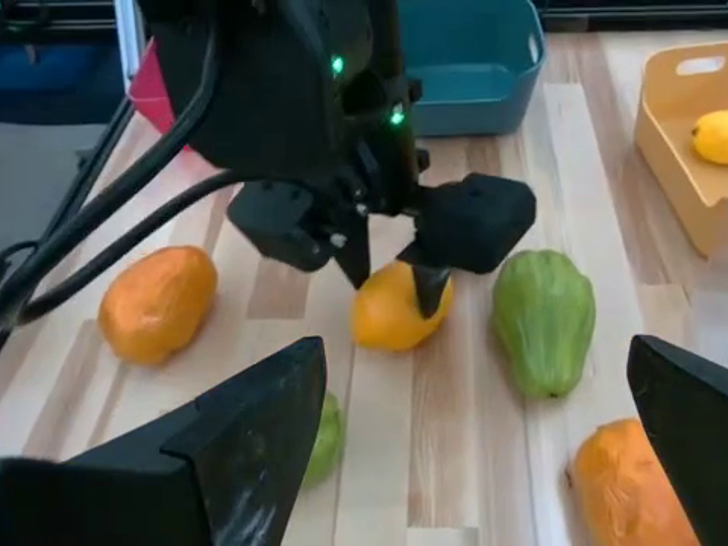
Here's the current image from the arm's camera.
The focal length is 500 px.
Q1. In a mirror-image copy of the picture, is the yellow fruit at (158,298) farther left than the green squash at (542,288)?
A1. no

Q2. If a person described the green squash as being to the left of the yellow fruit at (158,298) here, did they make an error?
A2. yes

